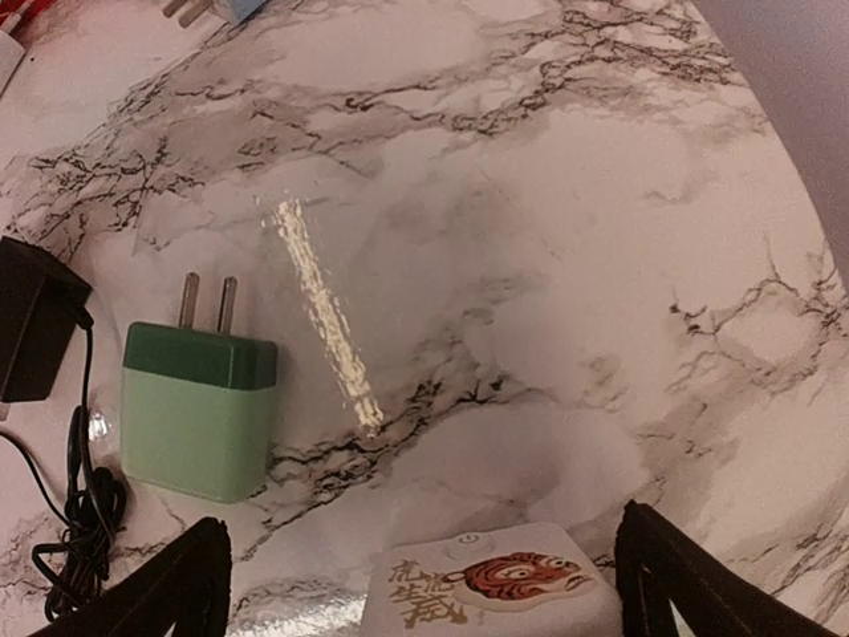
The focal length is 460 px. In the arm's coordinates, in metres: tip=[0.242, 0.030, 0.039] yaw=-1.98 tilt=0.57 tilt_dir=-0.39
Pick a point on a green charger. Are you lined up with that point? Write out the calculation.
Green charger: at (199, 397)
Going straight down, the gripper lands at: (418, 503)
Gap right in the image ≈ -0.055 m
Gap up in the image ≈ 0.033 m
Image right, in the arm's axes = (cos(yaw), sin(yaw)) = (cos(-1.98), sin(-1.98)) = (-0.398, -0.917)
Image up, in the arm's axes = (-sin(yaw), cos(yaw)) = (0.917, -0.398)
Move = gap right × image right + gap up × image up = -0.055 × (-0.398, -0.917) + 0.033 × (0.917, -0.398) = (0.052, 0.037) m
Goal = tip + move = (0.242, 0.030) + (0.052, 0.037) = (0.294, 0.067) m
Distance to move = √(0.052² + 0.037²) = 0.064 m
Lined up (within 0.02 m)? 0.064 ≥ 0.02, so no
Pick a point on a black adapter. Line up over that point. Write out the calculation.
Black adapter: at (36, 285)
Going straight down, the gripper lands at: (418, 503)
Gap right in the image ≈ -0.121 m
Gap up in the image ≈ 0.064 m
Image right, in the arm's axes = (cos(yaw), sin(yaw)) = (cos(-1.98), sin(-1.98)) = (-0.398, -0.917)
Image up, in the arm's axes = (-sin(yaw), cos(yaw)) = (0.917, -0.398)
Move = gap right × image right + gap up × image up = -0.121 × (-0.398, -0.917) + 0.064 × (0.917, -0.398) = (0.107, 0.085) m
Goal = tip + move = (0.242, 0.030) + (0.107, 0.085) = (0.349, 0.115) m
Distance to move = √(0.107² + 0.085²) = 0.137 m
Already lined up (within 0.02 m)? 0.137 ≥ 0.02, so no
